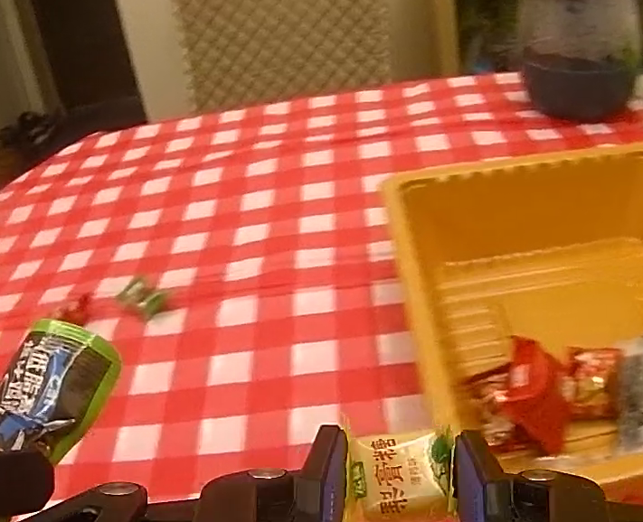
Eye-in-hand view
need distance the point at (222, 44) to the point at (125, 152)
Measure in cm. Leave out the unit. 61.9
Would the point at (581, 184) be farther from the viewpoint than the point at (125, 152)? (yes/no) No
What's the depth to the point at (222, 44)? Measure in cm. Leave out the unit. 129.9
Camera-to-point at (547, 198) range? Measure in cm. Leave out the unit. 45.1
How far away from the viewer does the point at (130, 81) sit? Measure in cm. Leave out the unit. 319.3
